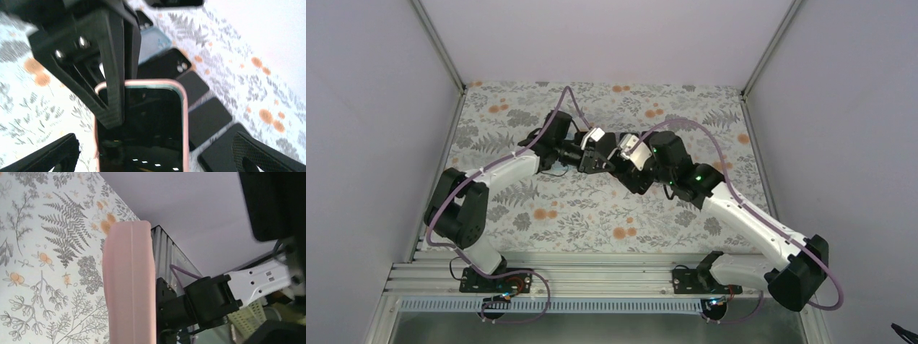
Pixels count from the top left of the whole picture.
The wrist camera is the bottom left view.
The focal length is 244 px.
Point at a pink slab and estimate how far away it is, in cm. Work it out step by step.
Position in the image: (132, 303)
Opposite edges: (108, 317), (155, 314)
Size in pixels = √((155 - 108)² + (317 - 314)²) = 47 px
Real size ≈ 1.2 cm
Depth = focal length · real size / size in pixels = 244 · 1.2 / 47 = 6.2 cm
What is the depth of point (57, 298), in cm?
32.8
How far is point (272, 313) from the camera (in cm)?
100.4
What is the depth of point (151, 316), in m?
0.060
